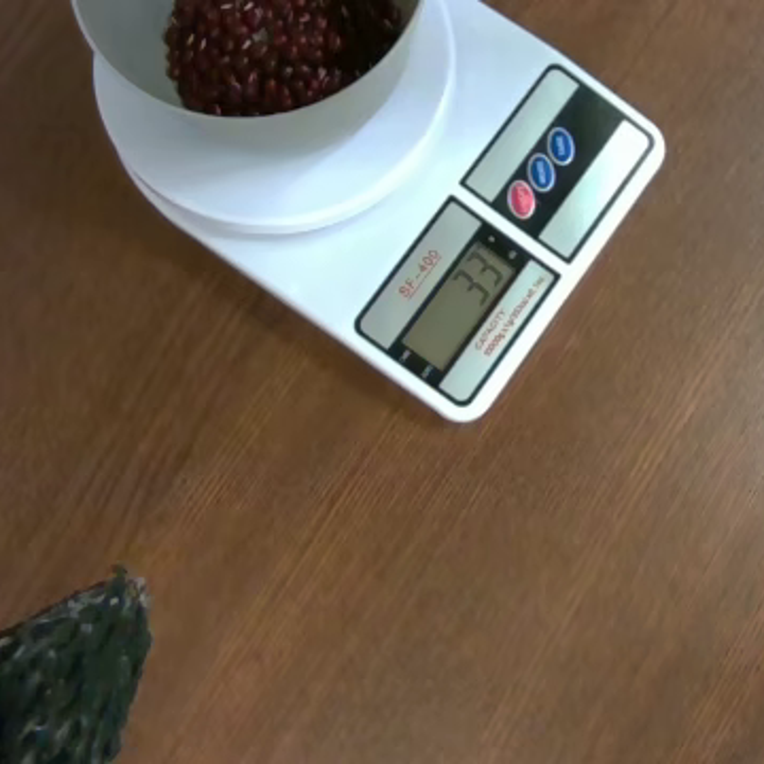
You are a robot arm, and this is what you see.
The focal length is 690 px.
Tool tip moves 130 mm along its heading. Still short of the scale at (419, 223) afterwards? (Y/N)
Y.
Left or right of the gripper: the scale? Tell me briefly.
left
